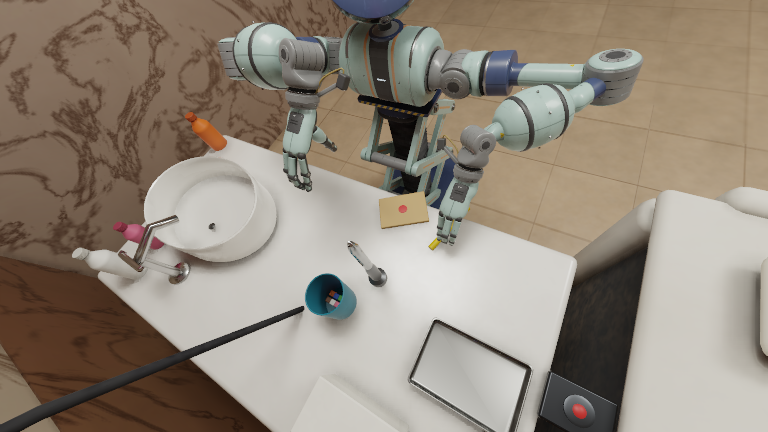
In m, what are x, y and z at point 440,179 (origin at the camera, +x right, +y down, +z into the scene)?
(0.337, -0.218, 1.629)

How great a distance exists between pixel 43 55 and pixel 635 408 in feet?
7.419

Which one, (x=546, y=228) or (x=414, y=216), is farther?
(x=546, y=228)

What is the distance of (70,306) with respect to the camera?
3.794 ft

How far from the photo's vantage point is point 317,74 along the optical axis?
1.696ft

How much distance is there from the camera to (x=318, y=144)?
7.377 feet

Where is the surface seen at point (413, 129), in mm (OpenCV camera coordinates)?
(117, -343, 1084)

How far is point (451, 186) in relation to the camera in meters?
0.628

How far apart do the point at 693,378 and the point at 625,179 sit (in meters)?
1.518

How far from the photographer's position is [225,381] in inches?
27.12

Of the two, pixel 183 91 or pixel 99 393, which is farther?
pixel 183 91

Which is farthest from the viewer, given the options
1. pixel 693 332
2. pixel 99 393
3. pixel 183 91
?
pixel 183 91

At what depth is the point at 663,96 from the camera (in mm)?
1823

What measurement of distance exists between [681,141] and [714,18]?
4.203 ft

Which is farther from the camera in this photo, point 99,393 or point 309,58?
point 309,58

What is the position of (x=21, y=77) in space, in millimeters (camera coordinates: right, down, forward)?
(-1505, -575, 1134)

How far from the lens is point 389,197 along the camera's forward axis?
0.829 meters

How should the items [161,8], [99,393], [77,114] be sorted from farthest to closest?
[161,8] > [77,114] > [99,393]

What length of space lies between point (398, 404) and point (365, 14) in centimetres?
91.1

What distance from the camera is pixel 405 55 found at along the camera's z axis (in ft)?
2.468

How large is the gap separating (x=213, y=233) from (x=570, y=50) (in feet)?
9.124

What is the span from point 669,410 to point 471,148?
0.578m

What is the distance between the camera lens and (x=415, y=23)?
9.073ft
